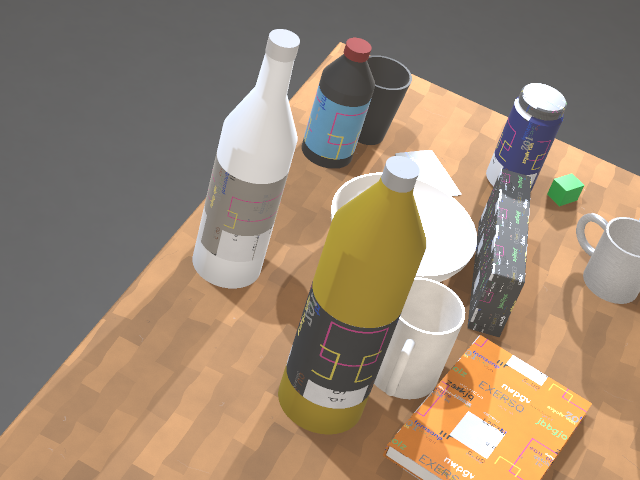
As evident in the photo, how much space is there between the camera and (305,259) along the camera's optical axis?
5.001ft

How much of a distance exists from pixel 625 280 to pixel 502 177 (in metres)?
0.18

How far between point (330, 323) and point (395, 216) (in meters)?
0.13

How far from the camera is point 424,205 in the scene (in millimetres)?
1600

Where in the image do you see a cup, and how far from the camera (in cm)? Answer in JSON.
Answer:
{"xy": [384, 97], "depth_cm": 164.4}

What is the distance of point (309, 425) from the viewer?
133.9 centimetres

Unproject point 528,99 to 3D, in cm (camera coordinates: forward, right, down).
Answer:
(161.2, 24.6, -16.6)

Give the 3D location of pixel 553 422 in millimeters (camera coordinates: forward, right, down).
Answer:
(1403, 240, 187)

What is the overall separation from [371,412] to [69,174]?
1711 mm

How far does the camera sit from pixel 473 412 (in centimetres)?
138.7

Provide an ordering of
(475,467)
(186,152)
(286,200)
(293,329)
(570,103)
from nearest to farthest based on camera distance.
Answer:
1. (475,467)
2. (293,329)
3. (286,200)
4. (186,152)
5. (570,103)

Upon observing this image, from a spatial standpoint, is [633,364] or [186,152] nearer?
[633,364]

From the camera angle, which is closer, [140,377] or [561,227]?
[140,377]

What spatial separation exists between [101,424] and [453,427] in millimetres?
348

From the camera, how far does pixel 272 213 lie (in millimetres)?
1411

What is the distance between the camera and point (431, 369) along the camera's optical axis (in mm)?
1380

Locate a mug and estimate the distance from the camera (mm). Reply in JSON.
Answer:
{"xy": [418, 348], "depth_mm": 1354}

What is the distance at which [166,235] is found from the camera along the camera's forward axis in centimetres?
288.4

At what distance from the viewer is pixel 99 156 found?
302.0 cm
